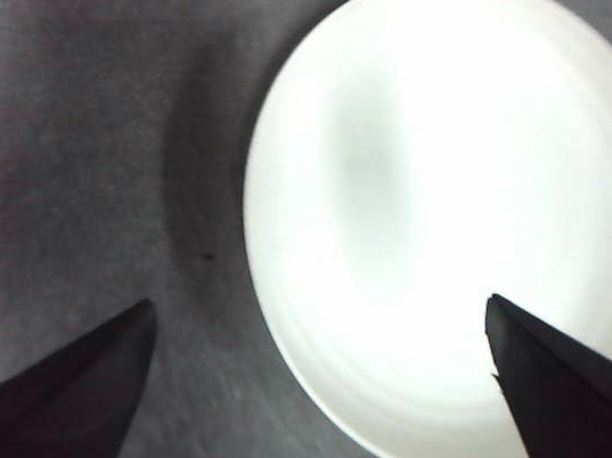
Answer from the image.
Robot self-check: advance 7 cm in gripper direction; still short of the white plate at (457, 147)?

yes

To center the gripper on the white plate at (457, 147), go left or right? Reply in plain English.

Compared with the jaws, the white plate at (457, 147) is off to the right.

